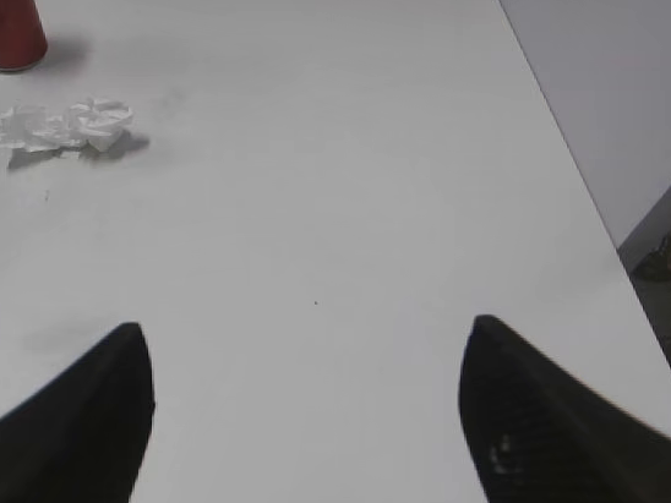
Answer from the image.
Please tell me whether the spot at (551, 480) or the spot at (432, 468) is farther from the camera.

spot at (432, 468)

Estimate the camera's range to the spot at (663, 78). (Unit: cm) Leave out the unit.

40

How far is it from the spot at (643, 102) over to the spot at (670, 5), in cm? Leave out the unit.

6

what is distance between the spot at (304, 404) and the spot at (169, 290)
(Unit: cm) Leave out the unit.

11

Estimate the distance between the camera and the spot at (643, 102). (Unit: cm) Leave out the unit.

42

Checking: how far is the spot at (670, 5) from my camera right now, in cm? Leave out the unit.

39

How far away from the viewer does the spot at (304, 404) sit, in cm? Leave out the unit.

34

